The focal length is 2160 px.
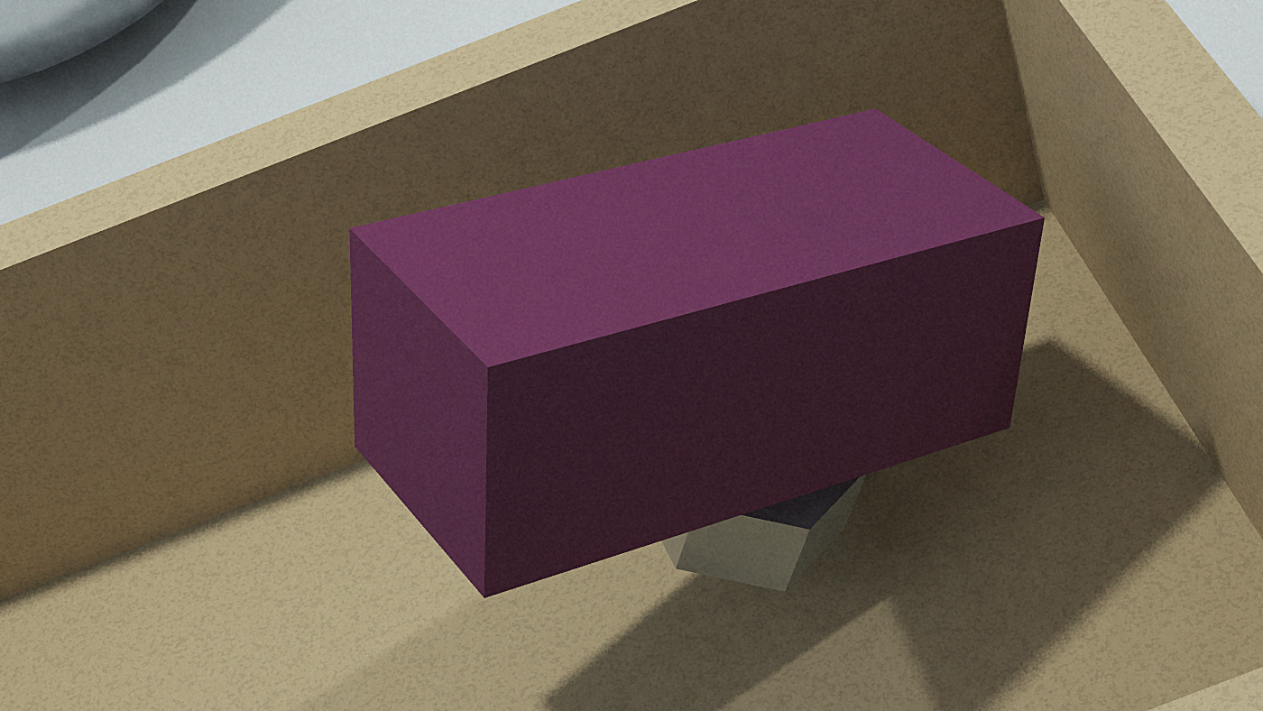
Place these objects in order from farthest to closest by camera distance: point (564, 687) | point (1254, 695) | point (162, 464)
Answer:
point (162, 464)
point (564, 687)
point (1254, 695)

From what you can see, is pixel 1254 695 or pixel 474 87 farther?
pixel 474 87

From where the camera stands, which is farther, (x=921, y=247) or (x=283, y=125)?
(x=283, y=125)

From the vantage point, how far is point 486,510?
0.982 feet

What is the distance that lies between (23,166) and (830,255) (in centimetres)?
29.7

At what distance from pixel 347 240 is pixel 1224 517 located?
161mm

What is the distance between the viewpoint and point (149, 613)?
0.413 m

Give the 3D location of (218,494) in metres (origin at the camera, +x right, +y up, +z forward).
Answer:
(-0.081, -0.027, 0.424)

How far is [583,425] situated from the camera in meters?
0.301

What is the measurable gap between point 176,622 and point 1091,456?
173 millimetres

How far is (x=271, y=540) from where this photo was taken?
1.371 feet

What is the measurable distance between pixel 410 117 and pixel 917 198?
96 mm

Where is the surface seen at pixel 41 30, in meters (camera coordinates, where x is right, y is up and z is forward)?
(-0.145, 0.080, 0.532)

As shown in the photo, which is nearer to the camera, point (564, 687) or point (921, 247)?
point (921, 247)

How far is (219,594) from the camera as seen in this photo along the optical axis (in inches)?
16.20

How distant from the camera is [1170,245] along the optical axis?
336mm

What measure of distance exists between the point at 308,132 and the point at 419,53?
15.4cm

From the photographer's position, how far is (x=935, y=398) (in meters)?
0.338

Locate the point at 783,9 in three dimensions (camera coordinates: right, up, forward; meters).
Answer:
(0.027, 0.061, 0.383)

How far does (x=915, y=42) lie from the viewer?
1.290 ft

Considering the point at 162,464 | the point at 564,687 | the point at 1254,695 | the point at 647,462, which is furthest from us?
the point at 162,464

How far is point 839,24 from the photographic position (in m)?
0.387

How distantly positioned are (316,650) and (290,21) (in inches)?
8.74
